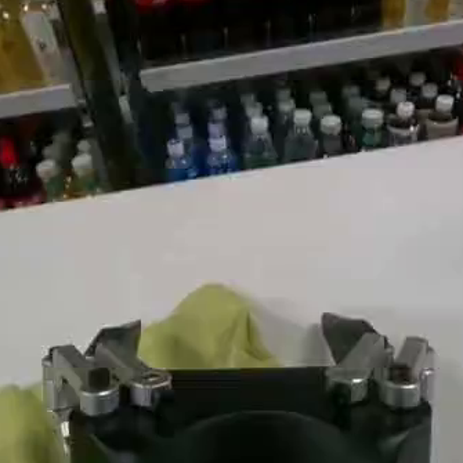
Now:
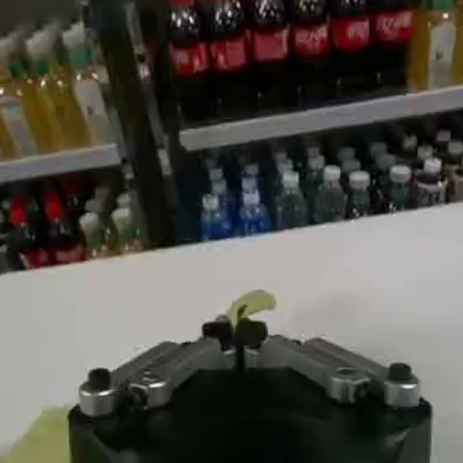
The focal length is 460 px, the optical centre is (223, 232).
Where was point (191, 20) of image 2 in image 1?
out of view
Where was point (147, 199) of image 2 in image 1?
[108, 145]
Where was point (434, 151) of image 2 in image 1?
[408, 94]
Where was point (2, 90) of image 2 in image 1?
out of view
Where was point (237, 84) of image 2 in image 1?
[202, 17]
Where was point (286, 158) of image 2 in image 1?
[255, 101]
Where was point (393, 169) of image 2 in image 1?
[365, 113]
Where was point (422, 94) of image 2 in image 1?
[397, 32]
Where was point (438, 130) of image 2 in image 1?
[412, 72]
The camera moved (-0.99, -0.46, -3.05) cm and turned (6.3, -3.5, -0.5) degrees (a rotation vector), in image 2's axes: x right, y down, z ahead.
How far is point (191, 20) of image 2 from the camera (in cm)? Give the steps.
Same point in image 1: out of view, so can't triangulate
Depth ≈ 77.4 cm
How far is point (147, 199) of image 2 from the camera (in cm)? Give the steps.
Same point in image 1: (108, 145)
Lens distortion: small
Without the rotation = (108, 145) rotated by (-6.3, 3.5, 0.5) degrees = (139, 196)
Shift in x = 139 − 147 = -8 px, too small to triangulate
Depth ≈ 80.6 cm
